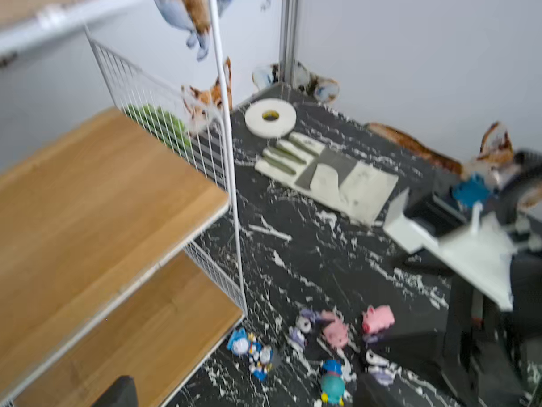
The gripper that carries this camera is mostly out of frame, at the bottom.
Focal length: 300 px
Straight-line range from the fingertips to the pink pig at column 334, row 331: 35.2 cm.
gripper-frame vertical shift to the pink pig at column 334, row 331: Down: 22.5 cm.
